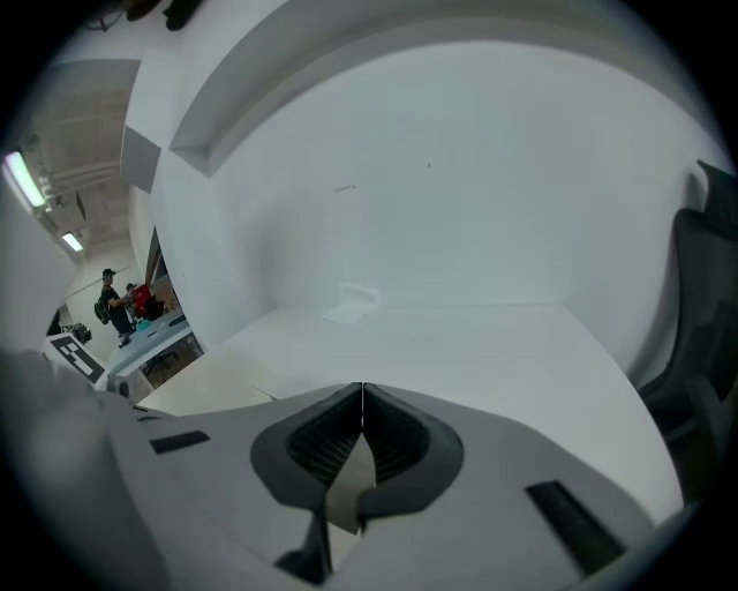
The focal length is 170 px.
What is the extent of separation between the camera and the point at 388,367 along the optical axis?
0.240 metres

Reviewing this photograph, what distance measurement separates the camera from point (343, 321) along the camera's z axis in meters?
0.387

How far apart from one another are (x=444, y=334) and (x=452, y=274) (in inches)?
4.74

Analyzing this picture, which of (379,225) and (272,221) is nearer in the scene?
(379,225)

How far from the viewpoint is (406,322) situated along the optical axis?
0.334 meters

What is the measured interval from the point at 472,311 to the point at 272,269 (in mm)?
549

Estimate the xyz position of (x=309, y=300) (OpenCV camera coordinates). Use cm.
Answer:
(-17.2, 1.5, 49.0)

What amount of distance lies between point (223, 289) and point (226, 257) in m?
0.124

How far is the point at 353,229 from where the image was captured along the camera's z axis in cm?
35.9

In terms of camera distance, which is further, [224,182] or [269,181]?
[224,182]

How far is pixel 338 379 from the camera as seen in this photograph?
23.6 centimetres

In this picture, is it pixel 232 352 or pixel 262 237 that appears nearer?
pixel 232 352

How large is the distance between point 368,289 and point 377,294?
0.025 m

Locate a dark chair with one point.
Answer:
(707, 345)

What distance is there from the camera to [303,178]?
0.349 m

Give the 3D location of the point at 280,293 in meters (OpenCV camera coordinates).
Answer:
(-0.286, -0.006, 0.529)

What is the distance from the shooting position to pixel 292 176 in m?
0.356

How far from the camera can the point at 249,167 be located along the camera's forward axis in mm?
386
